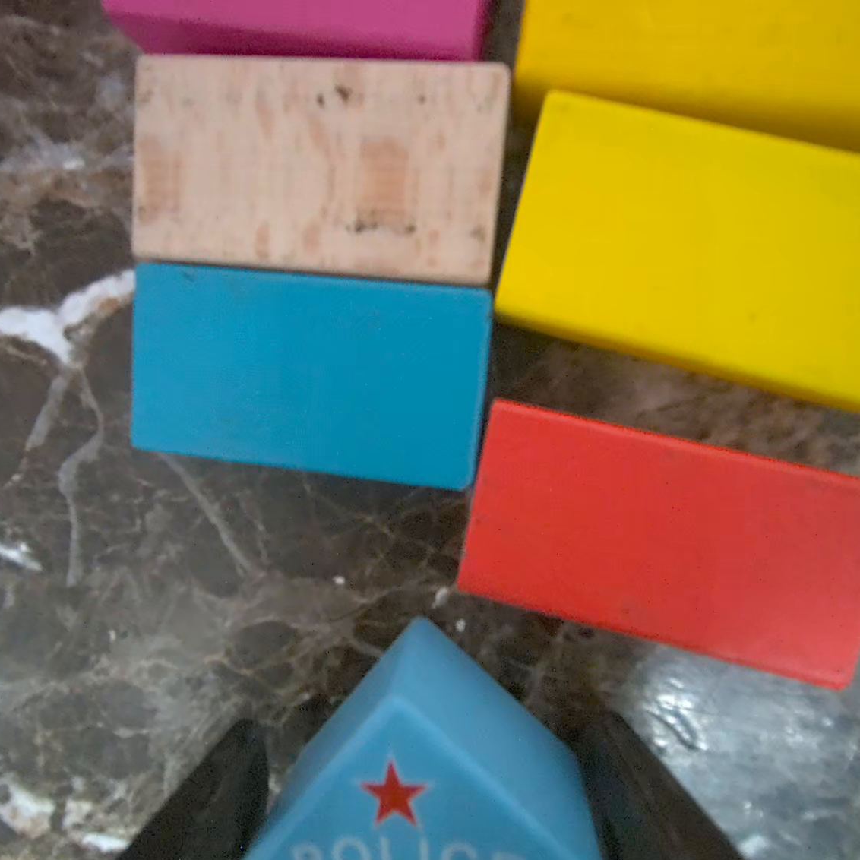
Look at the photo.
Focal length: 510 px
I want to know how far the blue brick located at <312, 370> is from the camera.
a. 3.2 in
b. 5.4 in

a

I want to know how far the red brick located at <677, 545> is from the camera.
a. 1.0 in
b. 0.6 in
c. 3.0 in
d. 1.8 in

c

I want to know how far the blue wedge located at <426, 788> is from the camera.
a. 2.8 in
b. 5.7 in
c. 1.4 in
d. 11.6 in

a

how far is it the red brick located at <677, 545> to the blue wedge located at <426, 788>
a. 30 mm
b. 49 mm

b

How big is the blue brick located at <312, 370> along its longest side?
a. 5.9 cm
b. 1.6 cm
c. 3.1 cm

a

